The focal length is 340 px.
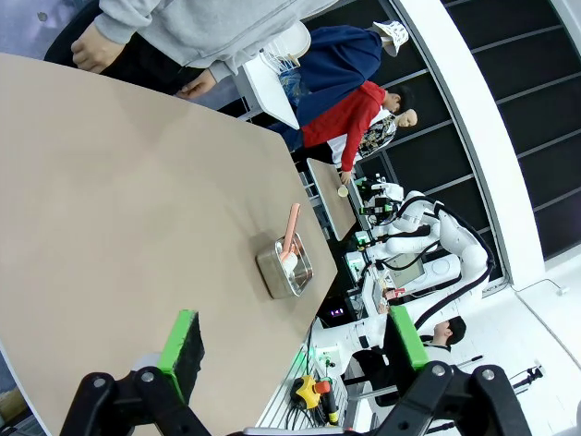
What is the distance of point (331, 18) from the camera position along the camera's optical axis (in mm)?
4418

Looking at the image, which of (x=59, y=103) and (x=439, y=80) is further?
(x=439, y=80)

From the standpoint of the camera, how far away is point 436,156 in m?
4.315

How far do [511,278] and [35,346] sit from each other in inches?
196.16

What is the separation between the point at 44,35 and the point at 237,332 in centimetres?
184.8

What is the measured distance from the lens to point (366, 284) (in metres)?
2.369

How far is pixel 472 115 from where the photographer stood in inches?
150.60

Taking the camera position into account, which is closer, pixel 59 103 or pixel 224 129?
pixel 59 103

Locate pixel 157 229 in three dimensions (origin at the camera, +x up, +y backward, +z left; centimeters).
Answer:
(-1.6, -44.6, 18.6)

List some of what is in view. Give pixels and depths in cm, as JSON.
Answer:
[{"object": "table", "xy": [115, 200], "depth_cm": 38.8}]

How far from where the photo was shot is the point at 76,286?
0.949ft

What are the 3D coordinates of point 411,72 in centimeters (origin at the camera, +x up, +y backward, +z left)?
(205.9, -423.7, -170.8)

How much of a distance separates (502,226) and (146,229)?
4.568 meters

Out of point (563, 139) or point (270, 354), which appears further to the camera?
point (563, 139)

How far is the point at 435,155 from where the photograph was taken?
4318mm

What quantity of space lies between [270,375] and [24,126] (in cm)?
54.5

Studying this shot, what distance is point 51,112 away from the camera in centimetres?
31.9

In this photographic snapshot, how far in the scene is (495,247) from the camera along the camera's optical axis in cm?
417.3
